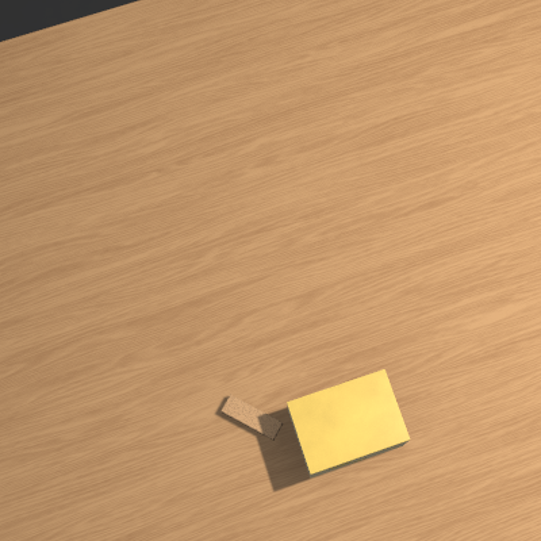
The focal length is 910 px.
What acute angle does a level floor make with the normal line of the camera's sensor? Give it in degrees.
74 deg
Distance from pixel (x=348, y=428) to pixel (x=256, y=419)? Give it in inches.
4.0 in
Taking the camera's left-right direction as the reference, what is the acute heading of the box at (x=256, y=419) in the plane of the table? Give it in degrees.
29 deg
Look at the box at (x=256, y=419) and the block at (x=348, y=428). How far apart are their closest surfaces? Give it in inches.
0.3 in
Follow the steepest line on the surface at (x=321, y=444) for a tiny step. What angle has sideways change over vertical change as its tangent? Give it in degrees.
90 deg
